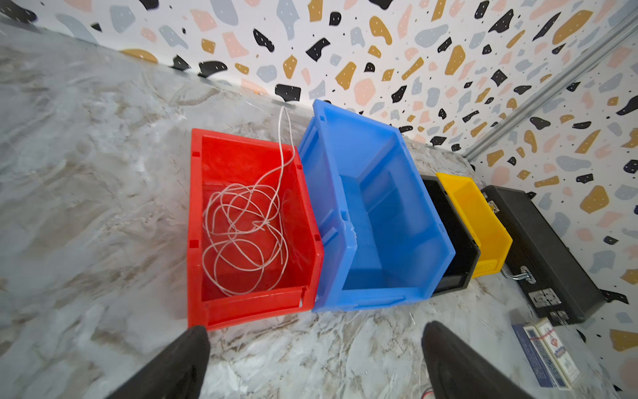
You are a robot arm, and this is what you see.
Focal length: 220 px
Q1. How far from the tips of my gripper is the red bin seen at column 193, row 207? A rough figure will do.
A1. about 15 centimetres

